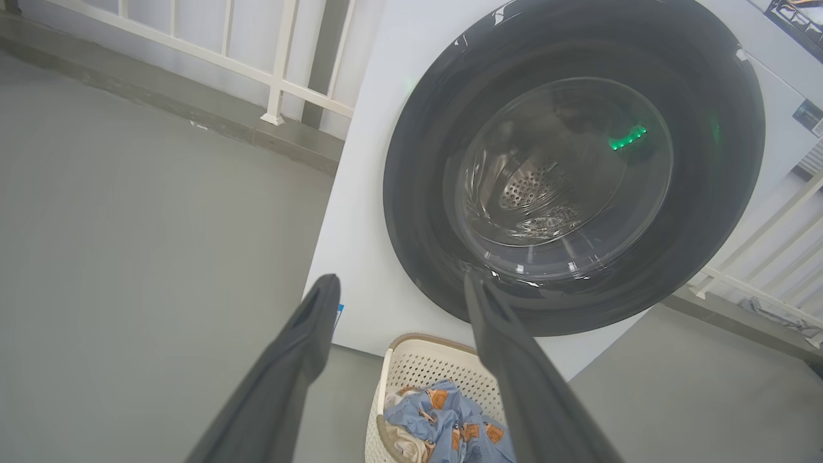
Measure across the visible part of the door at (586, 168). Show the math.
Physical size ≈ 45.3 cm
Opposite edges: (385, 168), (759, 168)
Apparent size = 759 - 385 = 374 px
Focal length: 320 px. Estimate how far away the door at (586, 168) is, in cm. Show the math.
Depth = focal length · physical size / apparent size = 320 · 45.3 / 374 = 38.8 cm
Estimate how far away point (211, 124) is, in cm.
110.9
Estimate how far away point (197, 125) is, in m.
1.134
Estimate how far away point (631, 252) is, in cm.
46.7
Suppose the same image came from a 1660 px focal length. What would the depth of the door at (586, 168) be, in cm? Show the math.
Depth = focal length · physical size / apparent size = 1660 · 45.3 / 374 = 201.1 cm
